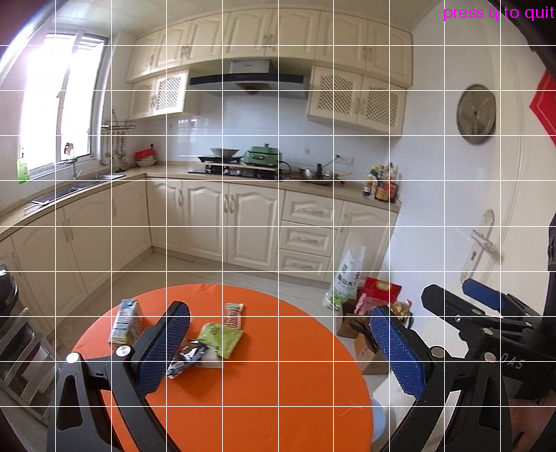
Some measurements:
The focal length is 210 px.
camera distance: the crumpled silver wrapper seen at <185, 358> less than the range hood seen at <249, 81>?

yes

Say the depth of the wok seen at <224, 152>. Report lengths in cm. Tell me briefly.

Roughly 175 centimetres from the viewpoint.

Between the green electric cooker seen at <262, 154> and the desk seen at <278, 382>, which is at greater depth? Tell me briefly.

The green electric cooker is the farther one.

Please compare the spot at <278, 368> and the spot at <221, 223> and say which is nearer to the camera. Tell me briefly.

It's the spot at <278, 368>.

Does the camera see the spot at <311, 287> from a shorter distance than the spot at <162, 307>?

no

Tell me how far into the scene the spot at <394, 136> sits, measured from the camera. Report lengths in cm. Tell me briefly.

Its depth is about 152 centimetres.

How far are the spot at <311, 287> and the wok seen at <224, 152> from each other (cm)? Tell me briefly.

Somewhere around 137 centimetres.

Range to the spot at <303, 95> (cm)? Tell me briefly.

About 164 centimetres.

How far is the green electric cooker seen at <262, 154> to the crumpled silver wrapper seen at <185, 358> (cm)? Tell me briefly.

That's roughly 161 centimetres.

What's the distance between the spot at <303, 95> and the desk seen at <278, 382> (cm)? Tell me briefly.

Around 206 centimetres, point to point.

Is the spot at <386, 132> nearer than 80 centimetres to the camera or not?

no

